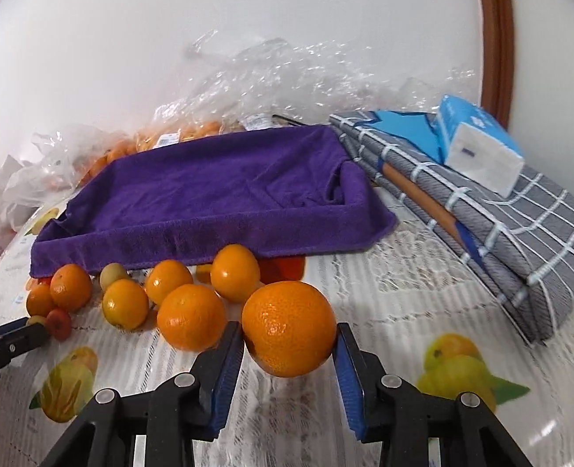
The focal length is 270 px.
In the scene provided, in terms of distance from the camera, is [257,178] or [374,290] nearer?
[374,290]

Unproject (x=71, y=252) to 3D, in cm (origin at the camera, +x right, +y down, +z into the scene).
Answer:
(-20.1, 1.2, 19.3)

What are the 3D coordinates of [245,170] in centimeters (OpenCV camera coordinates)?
(-4.9, -7.6, 31.4)

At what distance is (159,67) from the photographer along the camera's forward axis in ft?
1.357

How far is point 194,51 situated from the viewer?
40.4cm

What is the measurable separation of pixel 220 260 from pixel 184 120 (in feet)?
1.201

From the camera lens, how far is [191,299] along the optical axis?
0.138 metres

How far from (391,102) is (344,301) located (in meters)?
0.397

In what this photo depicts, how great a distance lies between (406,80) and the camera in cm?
42.6

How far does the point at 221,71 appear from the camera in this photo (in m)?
0.421

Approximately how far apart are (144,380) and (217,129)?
384 millimetres

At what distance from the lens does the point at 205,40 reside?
393 millimetres

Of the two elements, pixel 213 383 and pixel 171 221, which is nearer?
pixel 213 383

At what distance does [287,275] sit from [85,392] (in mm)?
163

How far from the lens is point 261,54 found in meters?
0.409

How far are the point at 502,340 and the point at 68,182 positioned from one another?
598mm

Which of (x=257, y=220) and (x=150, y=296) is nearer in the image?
(x=150, y=296)

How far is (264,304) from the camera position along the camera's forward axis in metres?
0.105

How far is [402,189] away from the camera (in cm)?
22.8

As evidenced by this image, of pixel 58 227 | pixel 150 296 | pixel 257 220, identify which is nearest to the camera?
pixel 150 296

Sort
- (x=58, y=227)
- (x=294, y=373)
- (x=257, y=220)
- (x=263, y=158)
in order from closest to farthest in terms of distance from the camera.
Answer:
(x=294, y=373), (x=257, y=220), (x=58, y=227), (x=263, y=158)

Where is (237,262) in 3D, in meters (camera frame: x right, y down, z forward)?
(-0.030, 0.017, 0.163)

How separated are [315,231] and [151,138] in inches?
15.82
